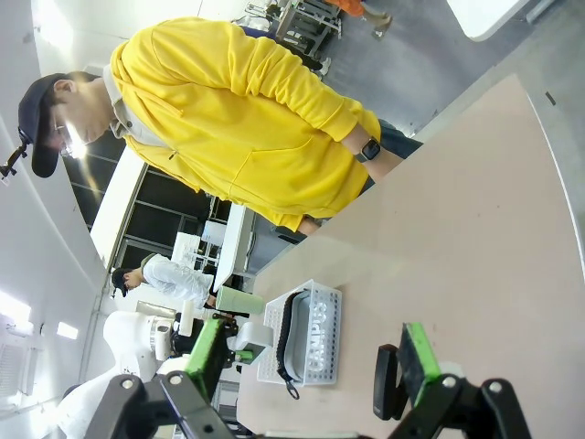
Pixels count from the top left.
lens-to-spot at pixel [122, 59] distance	0.605 meters
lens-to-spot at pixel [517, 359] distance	0.274 meters
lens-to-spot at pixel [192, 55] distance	0.588 meters
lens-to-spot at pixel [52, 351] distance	2.779 meters
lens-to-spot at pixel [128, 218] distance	5.181 meters
